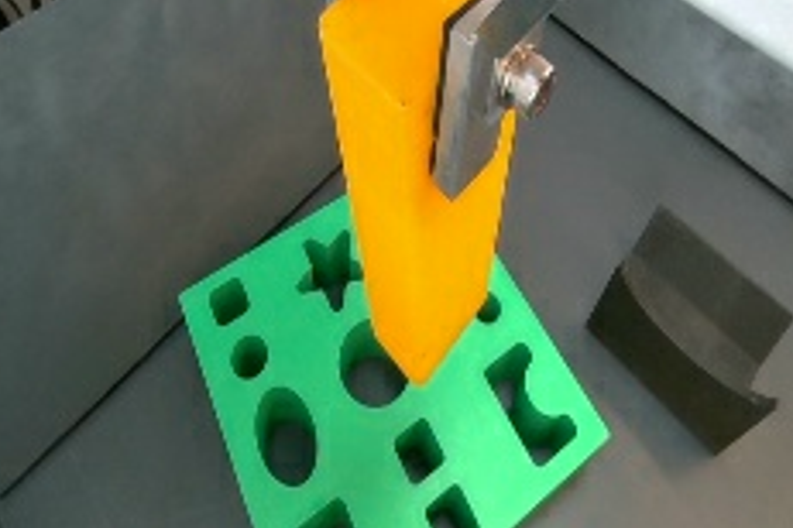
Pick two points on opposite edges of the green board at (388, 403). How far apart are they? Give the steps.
True size ≈ 22.3 cm
Edge pixels: (244, 494), (529, 316)
Apparent size = sqrt((529 - 244)^2 + (494 - 316)^2) = 336 px
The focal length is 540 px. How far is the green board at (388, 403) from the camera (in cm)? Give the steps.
Depth = focal length * true size / apparent size = 540 * 22.3 / 336 = 35.8 cm
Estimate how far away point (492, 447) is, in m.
0.36
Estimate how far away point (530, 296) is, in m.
0.47
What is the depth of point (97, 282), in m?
0.41
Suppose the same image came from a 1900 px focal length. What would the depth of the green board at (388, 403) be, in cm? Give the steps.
Depth = focal length * true size / apparent size = 1900 * 22.3 / 336 = 126.1 cm
